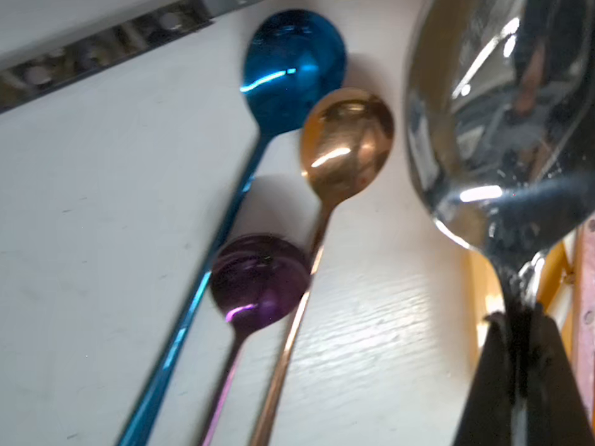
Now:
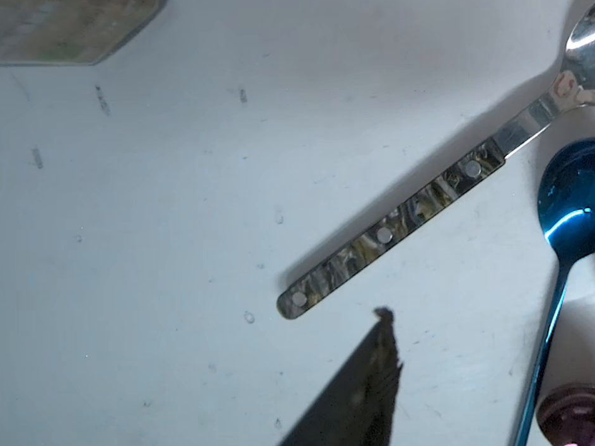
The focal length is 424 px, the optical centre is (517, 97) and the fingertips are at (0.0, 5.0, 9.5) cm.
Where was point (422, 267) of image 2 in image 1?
[88, 123]
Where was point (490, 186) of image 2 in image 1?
[192, 49]
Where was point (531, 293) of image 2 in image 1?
[224, 165]
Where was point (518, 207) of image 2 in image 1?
[222, 77]
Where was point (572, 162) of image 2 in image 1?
[275, 23]
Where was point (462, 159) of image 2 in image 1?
[159, 10]
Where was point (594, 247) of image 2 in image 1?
[296, 113]
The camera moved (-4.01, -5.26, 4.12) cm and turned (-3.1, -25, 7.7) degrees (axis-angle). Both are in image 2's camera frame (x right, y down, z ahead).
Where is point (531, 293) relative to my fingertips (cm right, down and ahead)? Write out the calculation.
In image 1: (224, 165)
Lens distortion: small
With the camera's turn undone = (224, 165) rotated by (3.1, 25, -7.7) degrees = (453, 153)
Parallax in y = 153 - 293 = -140 px
Pixels from centre = 153 - 97 = 56 px
Depth = (focal length · move down - pixels from centre · move ahead) / parallax = (424 · (-5.26) - 56 · 4.12) / (-140) = (-2230.24 - 230.72) / (-140) = -2460.96 / (-140) = 17.6 cm
Right of the camera ≈ 0.6 cm
Down from the camera ≈ 7.6 cm
Offset = (right, down, depth) - fingertips = (0.6, 7.6, 17.6) - (0.0, 5.0, 9.5) = (0.6, 2.6, 8.1) cm
If I closed now, would that point be between the fingertips? no
